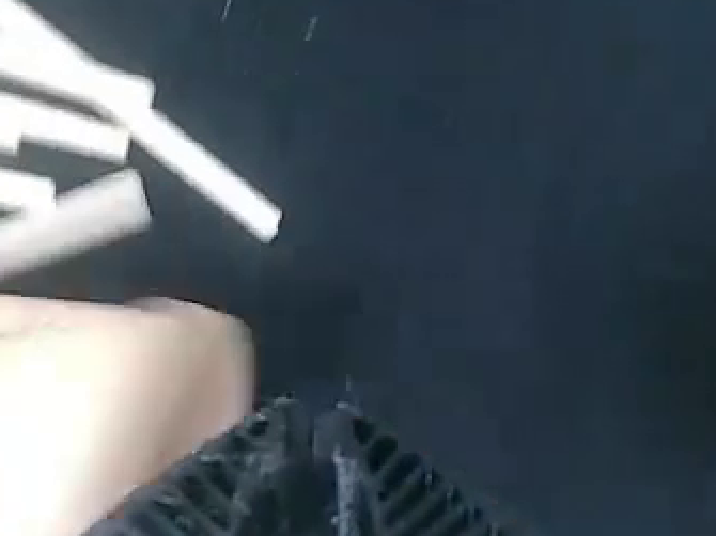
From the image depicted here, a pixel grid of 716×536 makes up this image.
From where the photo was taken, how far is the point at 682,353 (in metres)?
0.264

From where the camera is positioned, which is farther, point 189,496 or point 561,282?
point 561,282

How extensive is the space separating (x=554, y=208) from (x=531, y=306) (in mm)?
27

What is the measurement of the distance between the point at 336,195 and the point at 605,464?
0.103 meters

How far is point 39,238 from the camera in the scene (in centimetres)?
24.7

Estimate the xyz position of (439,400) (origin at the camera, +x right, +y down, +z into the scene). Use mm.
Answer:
(22, 35, 257)

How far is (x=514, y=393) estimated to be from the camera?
0.850 feet

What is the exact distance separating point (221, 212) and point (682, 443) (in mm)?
140

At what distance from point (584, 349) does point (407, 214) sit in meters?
0.061

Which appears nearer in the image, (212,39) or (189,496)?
(189,496)

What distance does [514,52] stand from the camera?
0.260m

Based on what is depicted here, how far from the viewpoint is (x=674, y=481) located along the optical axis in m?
0.264

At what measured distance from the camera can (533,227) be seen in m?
0.260

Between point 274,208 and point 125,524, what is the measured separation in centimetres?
15.6

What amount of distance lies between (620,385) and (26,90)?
0.173m

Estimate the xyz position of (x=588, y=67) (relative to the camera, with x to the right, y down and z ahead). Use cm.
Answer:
(6.2, -5.4, 26.2)

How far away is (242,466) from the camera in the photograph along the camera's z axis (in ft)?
0.384

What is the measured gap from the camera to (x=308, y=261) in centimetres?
25.4

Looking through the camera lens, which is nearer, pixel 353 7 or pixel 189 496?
pixel 189 496

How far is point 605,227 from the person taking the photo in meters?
0.262

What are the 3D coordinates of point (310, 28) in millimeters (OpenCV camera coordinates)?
(-12, -62, 255)
